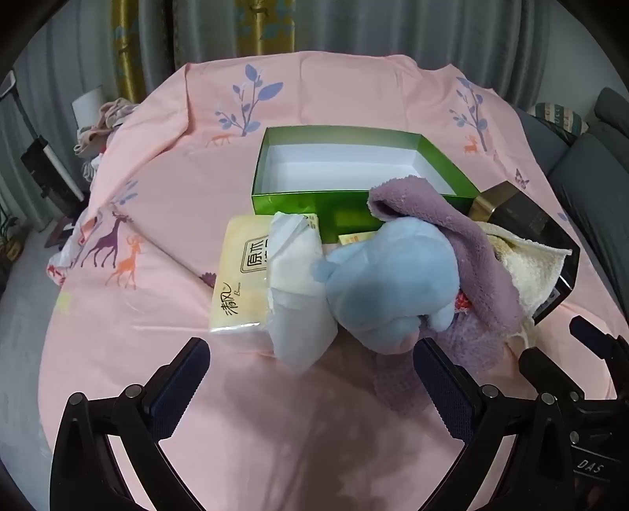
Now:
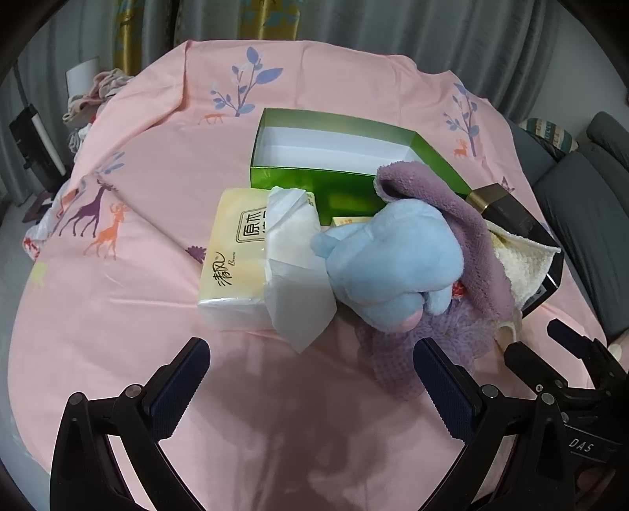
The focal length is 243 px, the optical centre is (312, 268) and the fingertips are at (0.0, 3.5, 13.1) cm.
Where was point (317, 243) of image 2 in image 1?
[315, 270]
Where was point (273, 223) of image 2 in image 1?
[274, 251]
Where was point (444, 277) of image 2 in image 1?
[439, 299]
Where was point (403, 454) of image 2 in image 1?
[408, 466]
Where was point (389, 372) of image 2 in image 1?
[391, 391]
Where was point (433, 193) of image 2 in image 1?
[427, 210]
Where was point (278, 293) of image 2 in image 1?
[280, 321]
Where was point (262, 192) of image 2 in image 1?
[265, 219]
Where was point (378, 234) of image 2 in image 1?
[372, 258]
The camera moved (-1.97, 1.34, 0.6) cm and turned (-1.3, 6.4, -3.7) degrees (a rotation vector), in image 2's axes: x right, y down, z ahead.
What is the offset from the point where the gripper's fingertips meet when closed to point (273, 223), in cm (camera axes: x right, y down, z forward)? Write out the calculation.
In image 1: (274, 251)
Lens distortion: small
Without the rotation = (274, 251) rotated by (1.3, -6.4, 3.7) degrees = (247, 242)
Shift in x = 247 − 273 = -26 px
Pixels from centre = 247 − 312 = -65 px
Depth = (focal length × move right − pixels from centre × move ahead) ÷ shift = (243 × (-1.97) − (-65) × 0.6) ÷ (-26) = (-478.71 − (-39)) ÷ (-26) = -439.71 ÷ (-26) = 16.9 cm
Right of the camera = (x − centre x) × depth ÷ focal length = (273 − 312) × 16.9 ÷ 243 = -2.7 cm
Down from the camera = (y − centre y) × depth ÷ focal length = (223 − 268) × 16.9 ÷ 243 = -3.1 cm
Offset = (right, down, depth) − fingertips = (-2.7, -3.1, 16.9) − (0.0, 3.5, 13.1) = (-2.7, -6.6, 3.8) cm
Between the fingers? no
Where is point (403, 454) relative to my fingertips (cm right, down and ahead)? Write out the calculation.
In image 1: (408, 466)
Lens distortion: noticeable, but triangulation still works here
Without the rotation = (408, 466) rotated by (1.3, -6.4, 3.7) degrees = (365, 455)
Shift in x = 365 − 403 = -38 px
Pixels from centre = 365 − 312 = 53 px
Depth = (focal length × move right − pixels from centre × move ahead) ÷ shift = (243 × (-1.97) − 53 × 0.6) ÷ (-38) = (-478.71 − 31.8) ÷ (-38) = -510.51 ÷ (-38) = 13.4 cm
Right of the camera ≈ 6.9 cm
Down from the camera ≈ 14.2 cm
Offset = (right, down, depth) − fingertips = (6.9, 14.2, 13.4) − (0.0, 3.5, 13.1) = (6.9, 10.7, 0.3) cm
Between the fingers? no
